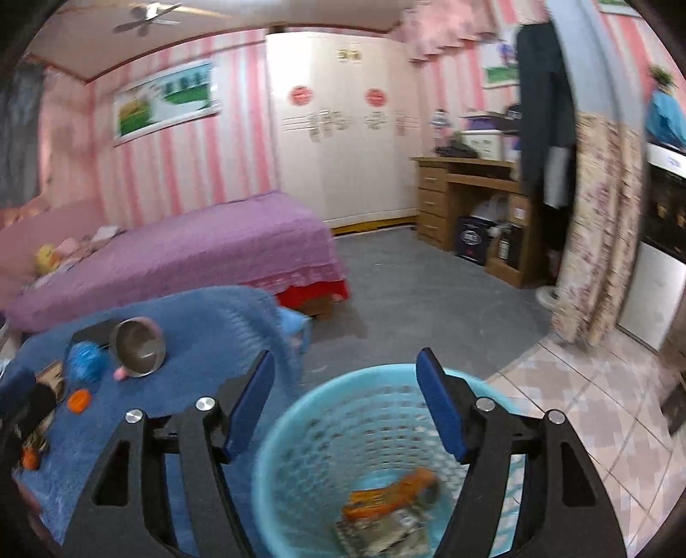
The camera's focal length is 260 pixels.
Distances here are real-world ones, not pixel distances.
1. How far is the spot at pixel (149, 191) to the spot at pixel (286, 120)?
around 1.71 metres
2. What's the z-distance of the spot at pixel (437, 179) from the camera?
around 1.80 metres
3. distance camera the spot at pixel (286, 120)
around 1.97 metres
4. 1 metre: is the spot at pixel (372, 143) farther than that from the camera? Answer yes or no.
yes
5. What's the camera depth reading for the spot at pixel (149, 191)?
around 2.20 metres
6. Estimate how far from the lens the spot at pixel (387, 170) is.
around 2.46 metres
